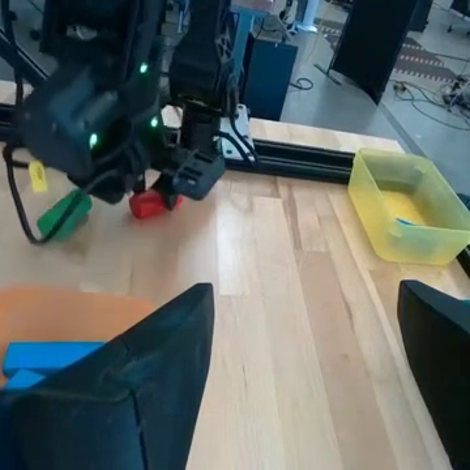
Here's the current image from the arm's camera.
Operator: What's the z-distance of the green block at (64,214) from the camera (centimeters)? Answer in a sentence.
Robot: The image puts the green block at (64,214) at a depth of 44.3 cm.
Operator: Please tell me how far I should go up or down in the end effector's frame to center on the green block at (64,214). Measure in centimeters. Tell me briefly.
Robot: The gripper should go 8.3 cm down.
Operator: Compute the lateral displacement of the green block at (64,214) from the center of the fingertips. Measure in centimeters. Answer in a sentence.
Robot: Seen from the wrist camera, the green block at (64,214) is offset from the fingertips by 21.5 cm left.
